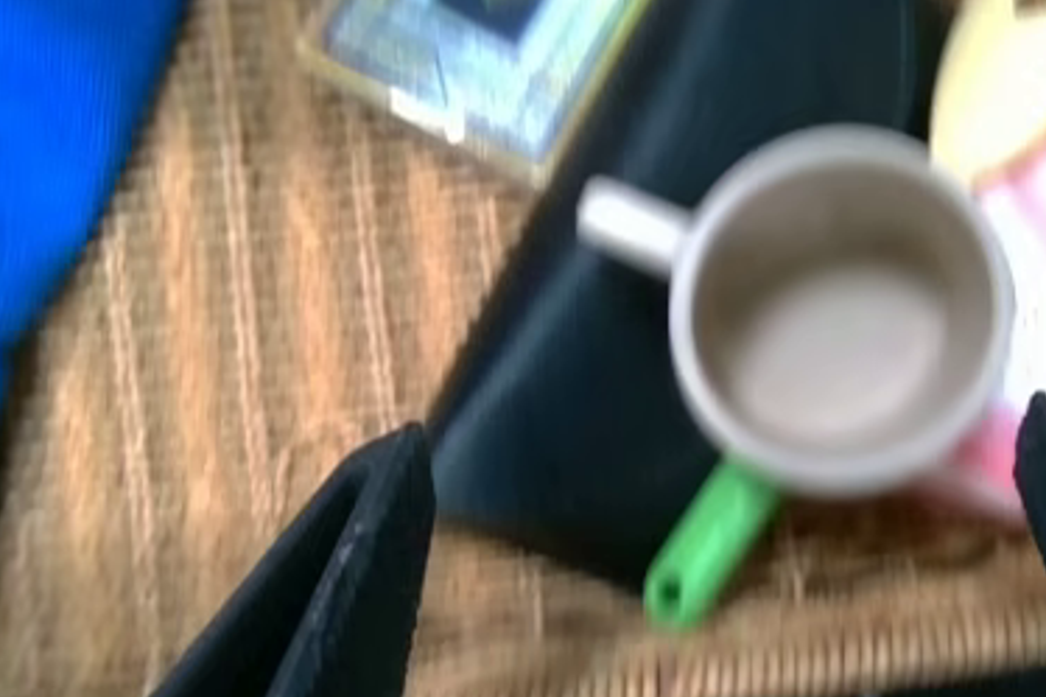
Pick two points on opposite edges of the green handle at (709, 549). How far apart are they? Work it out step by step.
Actual size ≈ 1.6 cm
Edge pixels: (676, 527), (739, 570)
Size in the image = √((739 − 676)² + (570 − 527)²) = 76 px
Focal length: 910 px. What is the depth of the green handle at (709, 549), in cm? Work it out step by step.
Distance = focal length × actual size / size in the image = 910 × 1.6 / 76 = 19.2 cm
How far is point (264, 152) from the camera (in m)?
0.21
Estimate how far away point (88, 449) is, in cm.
20.5
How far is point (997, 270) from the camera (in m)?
0.17
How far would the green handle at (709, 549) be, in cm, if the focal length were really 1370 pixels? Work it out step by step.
Distance = focal length × actual size / size in the image = 1370 × 1.6 / 76 = 28.8 cm
